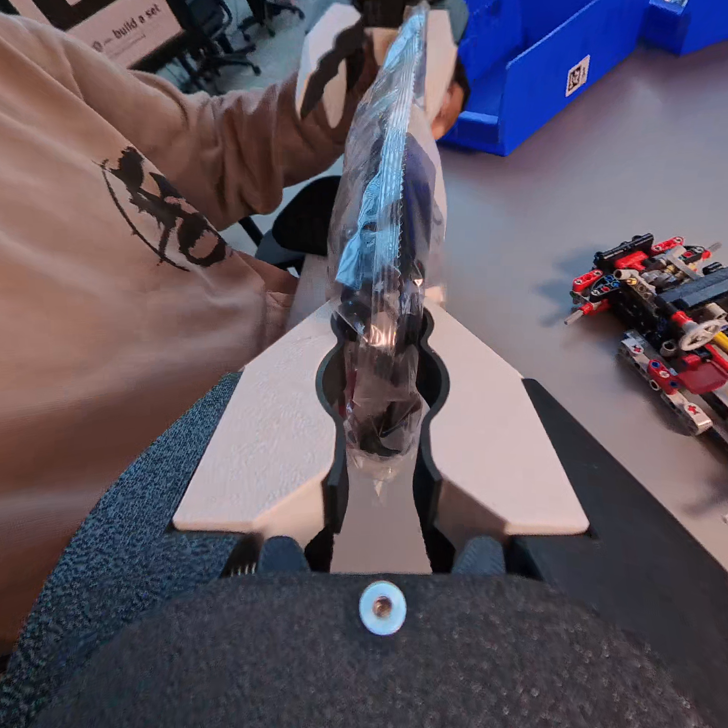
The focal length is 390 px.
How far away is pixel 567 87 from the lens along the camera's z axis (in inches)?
16.90

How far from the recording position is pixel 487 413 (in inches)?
3.29

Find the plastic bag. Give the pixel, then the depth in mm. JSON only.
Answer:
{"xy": [386, 251], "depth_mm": 108}

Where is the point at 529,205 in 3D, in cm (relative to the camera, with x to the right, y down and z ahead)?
(17.2, -16.7, 38.6)

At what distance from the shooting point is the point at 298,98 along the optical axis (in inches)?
8.67

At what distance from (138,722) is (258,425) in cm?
4.5

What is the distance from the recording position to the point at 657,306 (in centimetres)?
23.8

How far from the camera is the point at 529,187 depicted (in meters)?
0.400

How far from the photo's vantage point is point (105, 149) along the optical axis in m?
0.334

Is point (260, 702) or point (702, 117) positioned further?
point (702, 117)

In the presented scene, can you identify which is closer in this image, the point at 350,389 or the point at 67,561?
the point at 67,561

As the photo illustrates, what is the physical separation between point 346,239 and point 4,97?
34.8cm

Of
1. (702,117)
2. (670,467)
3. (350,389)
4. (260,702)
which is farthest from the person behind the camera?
(702,117)

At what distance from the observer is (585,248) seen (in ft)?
1.099

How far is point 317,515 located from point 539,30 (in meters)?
0.769

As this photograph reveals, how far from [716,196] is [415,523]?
37.6cm

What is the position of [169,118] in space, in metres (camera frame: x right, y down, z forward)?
(-0.198, -0.253, 0.393)

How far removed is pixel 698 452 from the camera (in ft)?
0.756
